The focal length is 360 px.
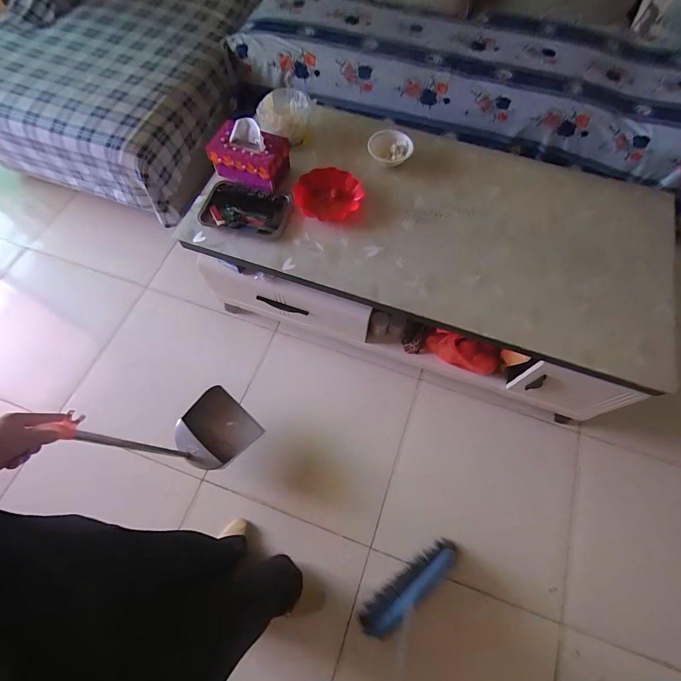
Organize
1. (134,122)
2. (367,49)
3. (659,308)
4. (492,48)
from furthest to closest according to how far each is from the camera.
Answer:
(492,48)
(367,49)
(134,122)
(659,308)

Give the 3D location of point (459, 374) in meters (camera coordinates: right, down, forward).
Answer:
(0.425, 0.124, 1.279)

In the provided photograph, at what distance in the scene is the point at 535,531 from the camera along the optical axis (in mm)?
1229

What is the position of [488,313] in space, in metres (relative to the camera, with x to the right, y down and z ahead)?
(0.393, -0.071, 0.948)

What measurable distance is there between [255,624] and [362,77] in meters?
1.806

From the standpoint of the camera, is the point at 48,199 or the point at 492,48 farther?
the point at 48,199

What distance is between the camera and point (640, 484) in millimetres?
1233

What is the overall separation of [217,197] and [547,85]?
1.374m

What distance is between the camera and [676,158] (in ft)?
4.600

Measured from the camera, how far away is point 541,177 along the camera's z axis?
1.198 metres

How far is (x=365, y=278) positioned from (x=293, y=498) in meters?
0.774

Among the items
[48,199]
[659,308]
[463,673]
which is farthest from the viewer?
[48,199]

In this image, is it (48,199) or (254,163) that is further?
(48,199)

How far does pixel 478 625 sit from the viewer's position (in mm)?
1086

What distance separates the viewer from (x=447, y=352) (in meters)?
1.228

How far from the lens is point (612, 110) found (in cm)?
140.9

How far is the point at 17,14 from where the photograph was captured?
1.363m

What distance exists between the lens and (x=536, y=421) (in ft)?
4.478

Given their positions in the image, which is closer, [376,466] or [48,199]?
[376,466]

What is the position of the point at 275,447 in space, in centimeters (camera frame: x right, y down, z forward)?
(-23.8, 39.2, 132.2)

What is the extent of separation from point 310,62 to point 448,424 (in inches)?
58.61

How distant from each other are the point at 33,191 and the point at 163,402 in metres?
1.427

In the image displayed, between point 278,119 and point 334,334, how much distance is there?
2.282 feet
